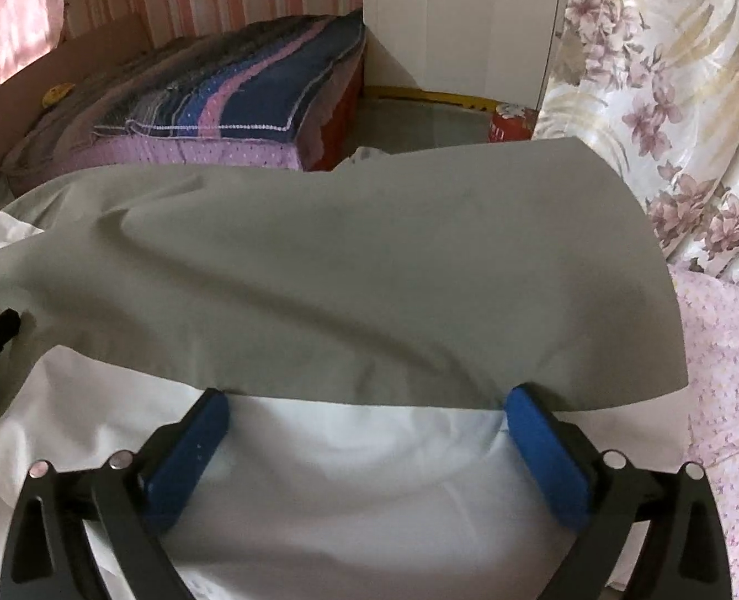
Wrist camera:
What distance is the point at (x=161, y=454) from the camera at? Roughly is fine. Its depth is about 7cm.
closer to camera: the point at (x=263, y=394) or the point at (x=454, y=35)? The point at (x=263, y=394), by the look of it.
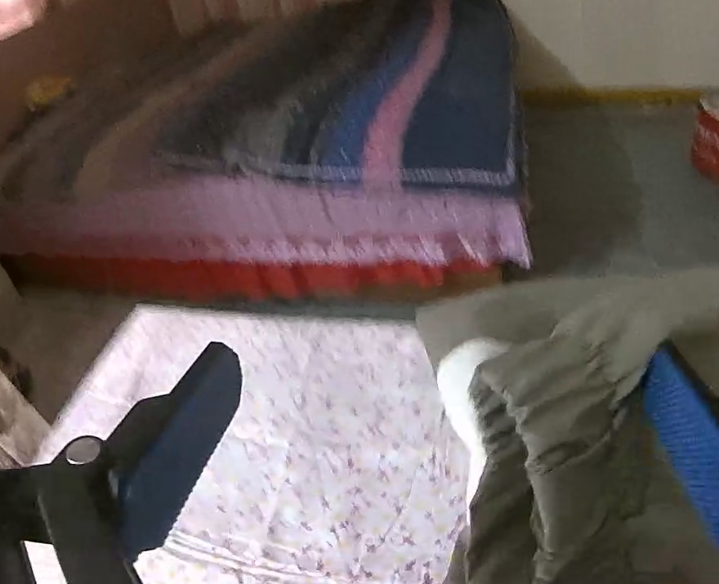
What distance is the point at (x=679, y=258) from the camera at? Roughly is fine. Its depth is about 128cm.
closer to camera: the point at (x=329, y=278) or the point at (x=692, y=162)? The point at (x=329, y=278), by the look of it.
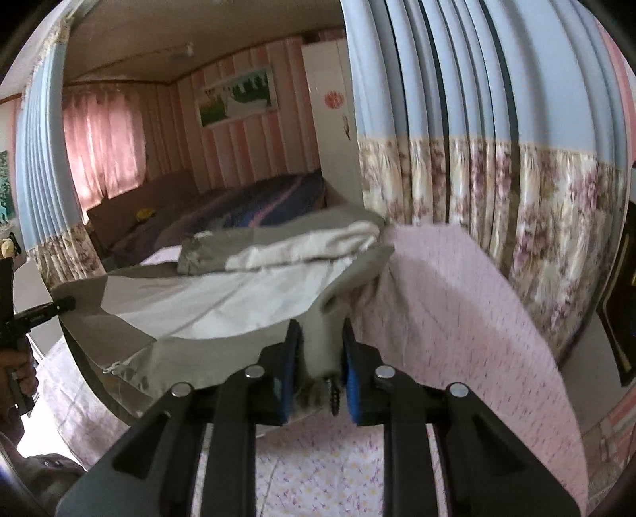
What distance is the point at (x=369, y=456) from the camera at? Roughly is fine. Its depth is about 18cm.
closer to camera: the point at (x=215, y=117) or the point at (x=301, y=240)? The point at (x=301, y=240), by the look of it.
